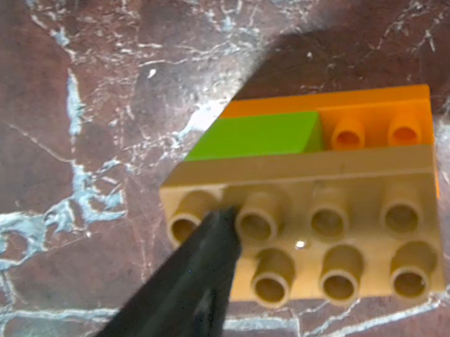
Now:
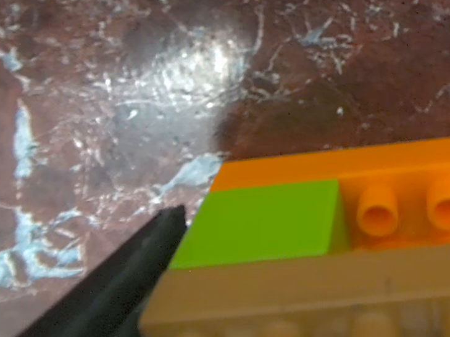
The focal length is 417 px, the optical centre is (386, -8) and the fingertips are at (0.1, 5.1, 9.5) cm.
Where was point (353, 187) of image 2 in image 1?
[330, 119]
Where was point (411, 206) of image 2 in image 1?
[375, 132]
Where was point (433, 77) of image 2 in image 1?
[380, 18]
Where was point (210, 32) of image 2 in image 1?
out of view
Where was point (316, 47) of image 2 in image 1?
[284, 2]
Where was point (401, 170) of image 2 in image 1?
[367, 106]
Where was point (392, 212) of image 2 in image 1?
[359, 136]
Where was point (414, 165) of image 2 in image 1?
[378, 102]
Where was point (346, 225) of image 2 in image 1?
[322, 143]
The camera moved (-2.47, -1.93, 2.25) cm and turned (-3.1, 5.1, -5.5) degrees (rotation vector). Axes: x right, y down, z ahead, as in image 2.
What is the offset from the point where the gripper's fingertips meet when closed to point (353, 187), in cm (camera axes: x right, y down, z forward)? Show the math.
Match in image 1: (330, 119)
Lens distortion: small
Corrected for the turn = (330, 119) rotated by (3.1, -5.1, 5.5) degrees = (282, 89)
Shift in y = 89 - 187 = -98 px
Pixels from centre = 89 - (-8) = 97 px
Depth = (focal length * move down - pixels from centre * move ahead) / shift = (417 * (-1.93) - 97 * 2.25) / (-98) = (-804.81 - 218.25) / (-98) = -1023.06 / (-98) = 10.4 cm
Right of the camera: about -0.8 cm
Down from the camera: about 4.6 cm
Offset = (right, down, depth) - fingertips = (-0.8, 4.6, 10.4) - (0.1, 5.1, 9.5) = (-0.9, -0.5, 0.9) cm
Would closing now pinch that exact spot? maybe
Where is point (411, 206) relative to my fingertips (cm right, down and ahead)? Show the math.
Match in image 1: (375, 132)
Lens distortion: small
Corrected for the turn = (375, 132) rotated by (3.1, -5.1, 5.5) degrees = (326, 105)
Shift in y = 105 - 206 = -101 px
Pixels from centre = 105 - (-8) = 113 px
Depth = (focal length * move down - pixels from centre * move ahead) / shift = (417 * (-1.93) - 113 * 2.25) / (-101) = (-804.81 - 254.25) / (-101) = -1059.06 / (-101) = 10.5 cm
Right of the camera: about 0.6 cm
Down from the camera: about 5.1 cm
Offset = (right, down, depth) - fingertips = (0.6, 5.1, 10.5) - (0.1, 5.1, 9.5) = (0.5, 0.0, 1.0) cm
Would closing now pinch that exact spot? maybe
